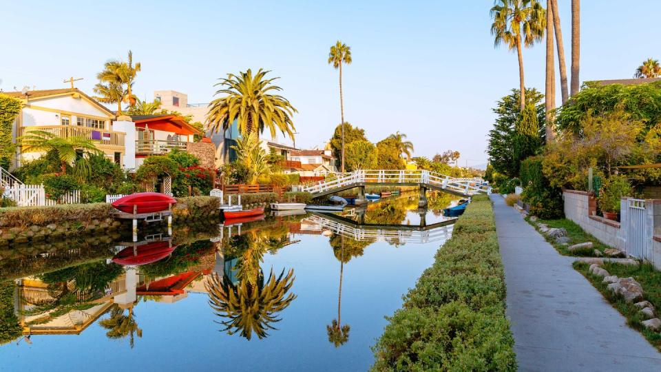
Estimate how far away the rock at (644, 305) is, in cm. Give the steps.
Opposite edges: (633, 304), (652, 305)
True size ≈ 31.1 cm
Apparent size = √((652 − 633)² + (305 − 304)²) = 19 px
Focal length ≈ 440 px
Distance from the camera = focal length × true size / apparent size = 440 × 31.1 / 19 = 720.2 cm
